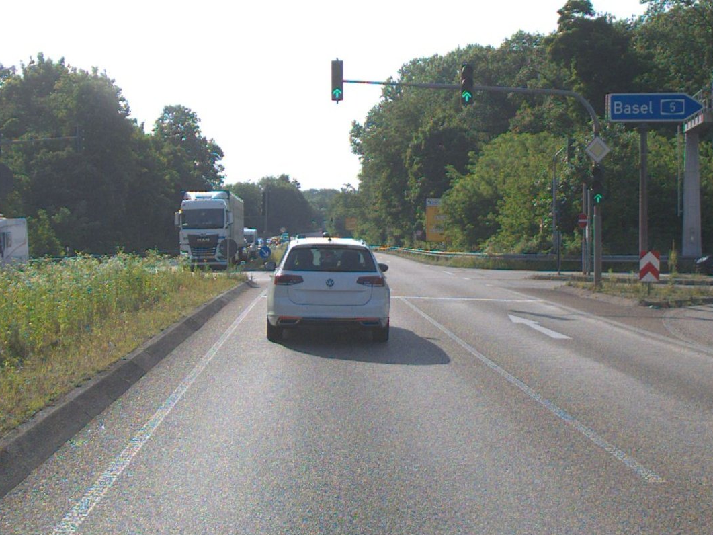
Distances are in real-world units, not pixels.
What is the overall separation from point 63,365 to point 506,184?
217 ft

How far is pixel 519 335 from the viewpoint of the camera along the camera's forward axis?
58.1 feet

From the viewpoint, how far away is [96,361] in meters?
11.4

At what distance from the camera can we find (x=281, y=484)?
6879 millimetres

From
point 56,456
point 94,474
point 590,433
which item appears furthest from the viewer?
point 590,433

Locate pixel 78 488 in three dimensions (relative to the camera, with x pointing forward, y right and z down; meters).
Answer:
(6.55, -1.67, 1.27)

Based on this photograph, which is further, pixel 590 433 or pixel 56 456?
pixel 590 433

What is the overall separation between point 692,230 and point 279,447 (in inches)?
2004

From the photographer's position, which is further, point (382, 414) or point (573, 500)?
point (382, 414)

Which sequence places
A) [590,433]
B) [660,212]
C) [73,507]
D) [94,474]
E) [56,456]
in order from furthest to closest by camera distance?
[660,212], [590,433], [56,456], [94,474], [73,507]

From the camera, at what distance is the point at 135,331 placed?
15.0 meters

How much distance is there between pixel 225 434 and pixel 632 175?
176 feet

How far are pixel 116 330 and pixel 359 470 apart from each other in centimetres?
883

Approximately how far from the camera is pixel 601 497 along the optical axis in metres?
6.60

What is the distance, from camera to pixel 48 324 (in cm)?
1362

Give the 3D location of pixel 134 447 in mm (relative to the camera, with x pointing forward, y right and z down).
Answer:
(7753, -1589, 1228)

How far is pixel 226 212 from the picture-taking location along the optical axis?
55.4 m

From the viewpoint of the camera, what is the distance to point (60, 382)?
32.6ft

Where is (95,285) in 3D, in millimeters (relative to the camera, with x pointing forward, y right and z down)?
(16409, -3970, 255)

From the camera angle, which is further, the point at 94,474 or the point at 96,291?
the point at 96,291

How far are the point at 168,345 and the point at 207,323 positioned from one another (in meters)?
4.33

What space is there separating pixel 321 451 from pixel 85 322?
8.36 m

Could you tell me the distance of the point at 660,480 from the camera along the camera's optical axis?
7099 millimetres
